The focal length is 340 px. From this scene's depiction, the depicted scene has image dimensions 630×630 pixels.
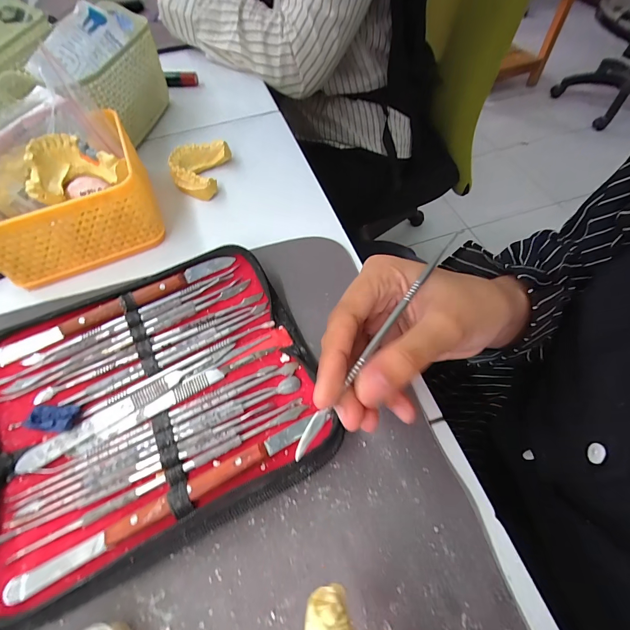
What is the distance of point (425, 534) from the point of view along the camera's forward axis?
0.174m

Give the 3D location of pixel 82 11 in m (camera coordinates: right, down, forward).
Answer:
(-0.220, -0.288, 0.321)

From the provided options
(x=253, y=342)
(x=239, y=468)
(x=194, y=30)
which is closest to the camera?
(x=239, y=468)

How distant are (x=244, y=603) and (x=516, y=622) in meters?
0.128

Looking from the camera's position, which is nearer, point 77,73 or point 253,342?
point 253,342

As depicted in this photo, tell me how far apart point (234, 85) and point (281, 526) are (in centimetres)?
55.4

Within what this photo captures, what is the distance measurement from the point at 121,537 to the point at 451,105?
90.9 centimetres

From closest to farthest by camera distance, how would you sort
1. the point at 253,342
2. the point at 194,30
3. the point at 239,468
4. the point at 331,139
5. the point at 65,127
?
the point at 239,468
the point at 253,342
the point at 65,127
the point at 194,30
the point at 331,139

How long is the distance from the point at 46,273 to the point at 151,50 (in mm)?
293

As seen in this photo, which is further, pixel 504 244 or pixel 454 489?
pixel 504 244

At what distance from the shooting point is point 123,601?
6.58 inches

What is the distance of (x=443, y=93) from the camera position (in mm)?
734

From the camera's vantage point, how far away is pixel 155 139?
1.320 ft

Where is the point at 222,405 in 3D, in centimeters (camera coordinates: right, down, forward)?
(-5.7, 5.6, 21.1)

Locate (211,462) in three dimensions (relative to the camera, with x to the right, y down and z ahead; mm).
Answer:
(-58, 83, 192)

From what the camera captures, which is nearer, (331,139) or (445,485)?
(445,485)

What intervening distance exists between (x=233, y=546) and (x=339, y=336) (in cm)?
12.3

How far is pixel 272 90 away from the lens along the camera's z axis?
482mm

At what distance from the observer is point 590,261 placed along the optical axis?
277mm

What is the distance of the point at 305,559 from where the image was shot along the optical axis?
172 millimetres

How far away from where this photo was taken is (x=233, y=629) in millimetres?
160

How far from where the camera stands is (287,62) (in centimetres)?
44.3

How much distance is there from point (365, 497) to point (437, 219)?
4.496 ft
